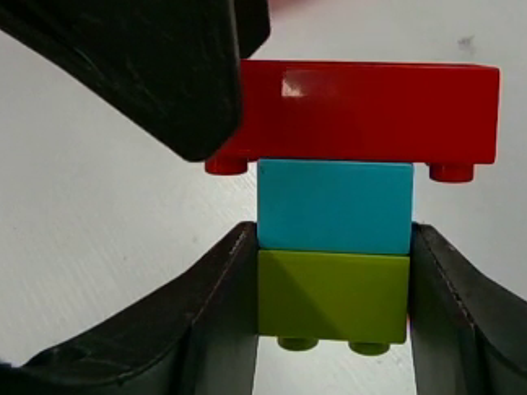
Query: If x were measured rightward from the left edge, which of the green brick at pixel column 347, row 296 and the image centre would have the higher x, the object or the centre?
Result: The object.
Query: For someone behind the camera facing the same way, is the green brick at pixel column 347, row 296 on their right-hand side?
Result: Yes.
